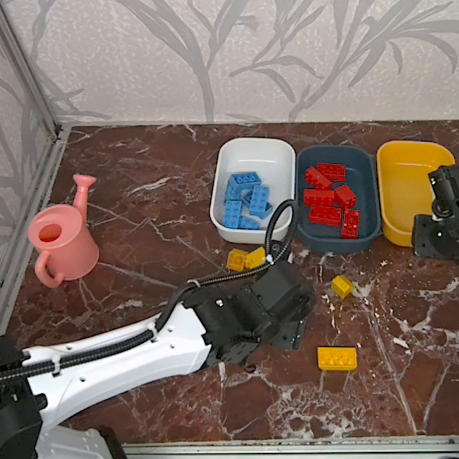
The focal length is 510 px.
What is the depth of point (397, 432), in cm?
80.3
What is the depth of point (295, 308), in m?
0.631
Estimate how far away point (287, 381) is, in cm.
85.3
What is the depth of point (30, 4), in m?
1.017
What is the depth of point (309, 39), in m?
1.100
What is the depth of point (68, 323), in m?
0.924
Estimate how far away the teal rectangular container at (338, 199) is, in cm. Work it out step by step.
True span ~ 22.9 cm
Endpoints: (338, 146), (338, 252)
Apparent span = 252 - 146 = 106 px
Depth = focal length * true span / apparent span = 510 * 22.9 / 106 = 110.2 cm
